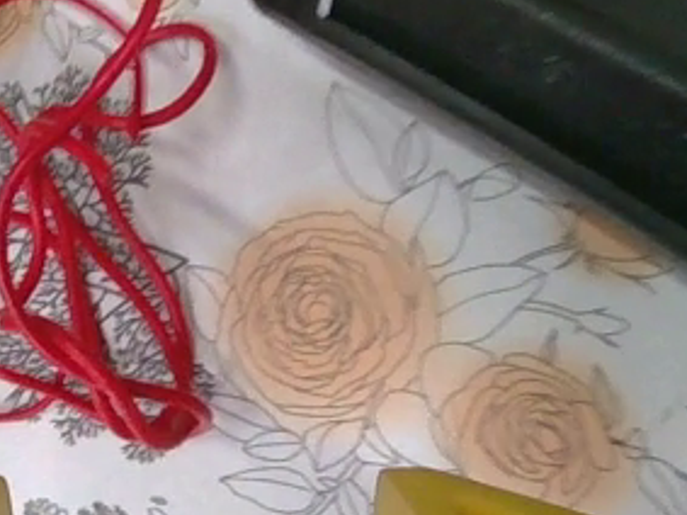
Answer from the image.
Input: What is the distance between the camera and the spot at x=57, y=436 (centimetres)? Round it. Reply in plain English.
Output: Seen from the camera, the spot at x=57, y=436 lies at a depth of 19 cm.
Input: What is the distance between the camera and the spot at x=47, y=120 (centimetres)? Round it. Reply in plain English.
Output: Seen from the camera, the spot at x=47, y=120 lies at a depth of 19 cm.
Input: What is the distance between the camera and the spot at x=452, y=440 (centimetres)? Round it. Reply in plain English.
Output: Seen from the camera, the spot at x=452, y=440 lies at a depth of 18 cm.
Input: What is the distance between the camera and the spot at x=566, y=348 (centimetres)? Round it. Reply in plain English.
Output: Seen from the camera, the spot at x=566, y=348 lies at a depth of 18 cm.
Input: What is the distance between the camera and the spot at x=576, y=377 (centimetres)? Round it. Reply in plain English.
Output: Seen from the camera, the spot at x=576, y=377 lies at a depth of 17 cm.
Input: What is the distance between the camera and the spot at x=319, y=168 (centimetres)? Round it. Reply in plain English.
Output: Seen from the camera, the spot at x=319, y=168 lies at a depth of 19 cm.
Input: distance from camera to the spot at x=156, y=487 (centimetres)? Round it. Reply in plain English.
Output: The estimated depth of the spot at x=156, y=487 from the camera is 18 cm.
